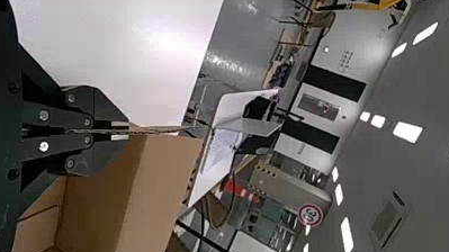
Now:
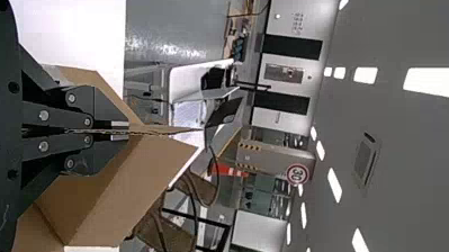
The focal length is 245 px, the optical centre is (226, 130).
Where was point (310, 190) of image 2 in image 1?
[318, 233]
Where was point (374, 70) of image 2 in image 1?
[418, 129]
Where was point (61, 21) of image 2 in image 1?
[150, 56]
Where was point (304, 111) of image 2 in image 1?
[330, 150]
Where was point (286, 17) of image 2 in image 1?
[334, 52]
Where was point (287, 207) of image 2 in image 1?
[289, 242]
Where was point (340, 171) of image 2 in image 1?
[356, 224]
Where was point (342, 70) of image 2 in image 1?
[382, 119]
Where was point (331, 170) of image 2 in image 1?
[346, 219]
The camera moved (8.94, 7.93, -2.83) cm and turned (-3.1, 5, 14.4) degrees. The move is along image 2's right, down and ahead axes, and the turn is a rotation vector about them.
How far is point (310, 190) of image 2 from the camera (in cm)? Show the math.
In image 1: (318, 233)
Lens distortion: small
Corrected for the turn = (318, 233) rotated by (3.1, -5, -14.4) degrees = (313, 193)
Disparity in x = 313 - 310 = 3 px, too small to triangulate
Depth: about 749.2 cm
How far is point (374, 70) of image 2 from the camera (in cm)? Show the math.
In image 1: (418, 129)
Lens distortion: small
Corrected for the turn = (418, 129) rotated by (3.1, -5, -14.4) degrees = (380, 74)
Disparity in x = 380 - 374 = 6 px, too small to triangulate
Depth: about 416.1 cm
